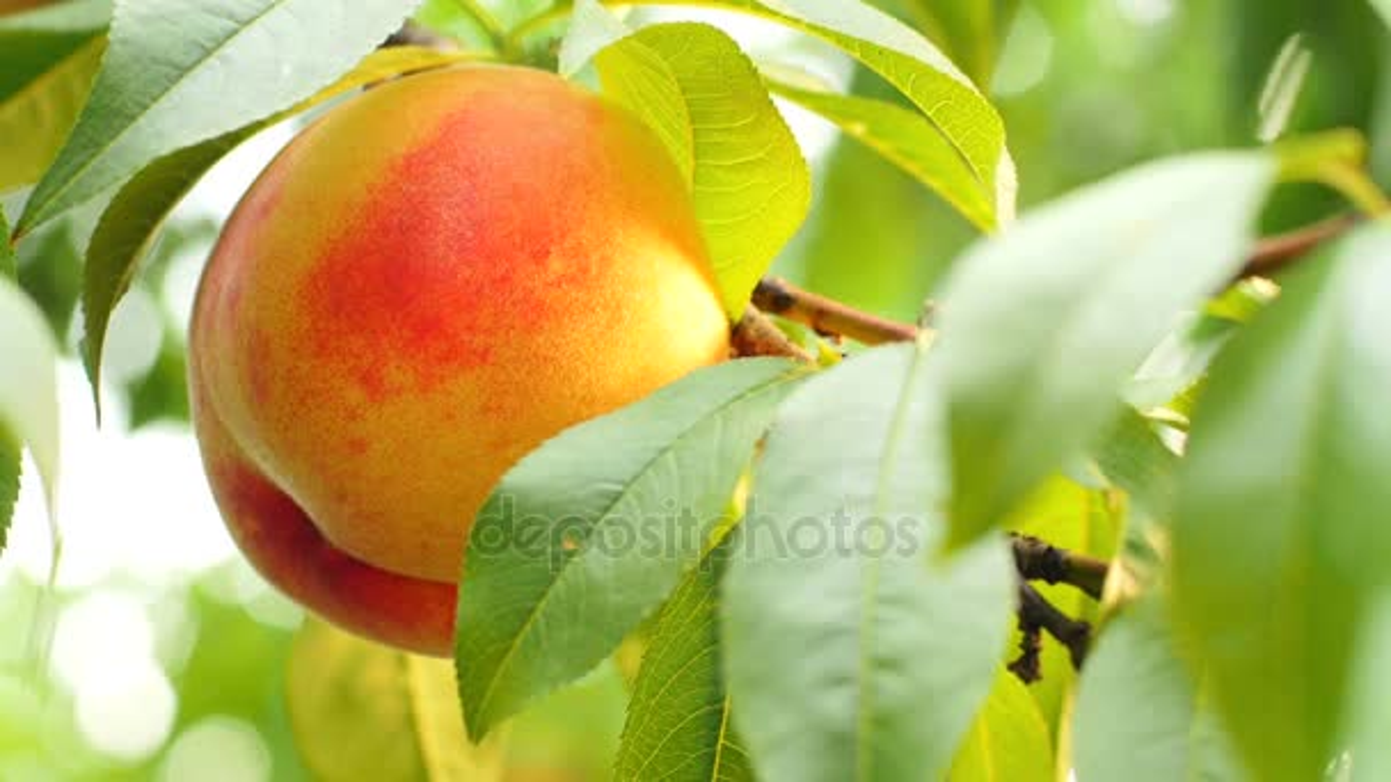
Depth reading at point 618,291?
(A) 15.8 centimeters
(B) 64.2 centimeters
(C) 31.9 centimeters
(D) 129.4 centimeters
(C) 31.9 centimeters
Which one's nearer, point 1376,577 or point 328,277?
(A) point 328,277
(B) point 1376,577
(B) point 1376,577
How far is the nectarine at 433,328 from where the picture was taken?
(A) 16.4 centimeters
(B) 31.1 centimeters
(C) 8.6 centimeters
(B) 31.1 centimeters
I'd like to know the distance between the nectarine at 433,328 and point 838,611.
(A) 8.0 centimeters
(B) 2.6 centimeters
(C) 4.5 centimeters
(A) 8.0 centimeters
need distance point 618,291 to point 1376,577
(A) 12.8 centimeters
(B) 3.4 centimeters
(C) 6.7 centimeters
(A) 12.8 centimeters
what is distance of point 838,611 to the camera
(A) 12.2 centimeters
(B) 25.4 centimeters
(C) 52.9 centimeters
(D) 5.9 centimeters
(B) 25.4 centimeters
